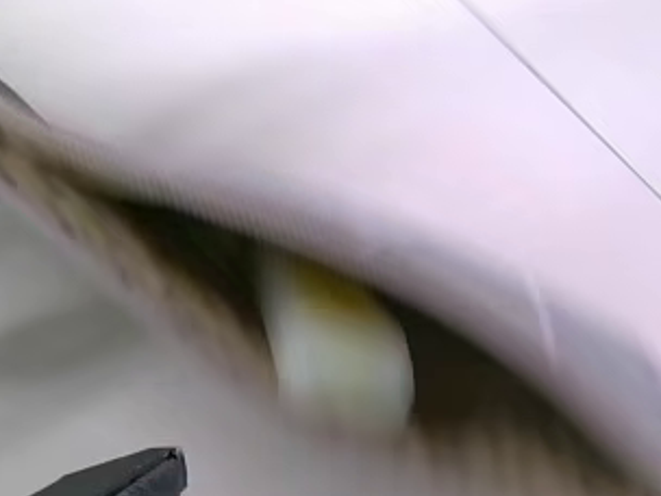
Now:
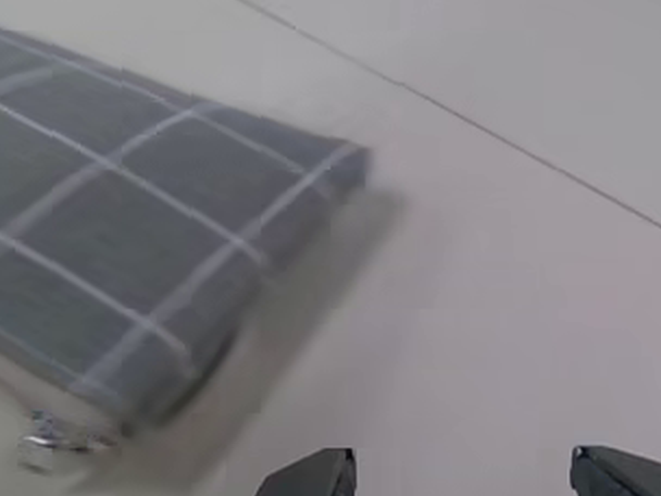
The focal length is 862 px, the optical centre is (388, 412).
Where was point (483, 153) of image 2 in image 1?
out of view
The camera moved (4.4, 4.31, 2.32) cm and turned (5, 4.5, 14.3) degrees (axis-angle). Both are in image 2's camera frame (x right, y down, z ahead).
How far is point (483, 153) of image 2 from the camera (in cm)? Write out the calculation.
Match in image 1: out of view, so can't triangulate
Estimated depth ≈ 28.6 cm
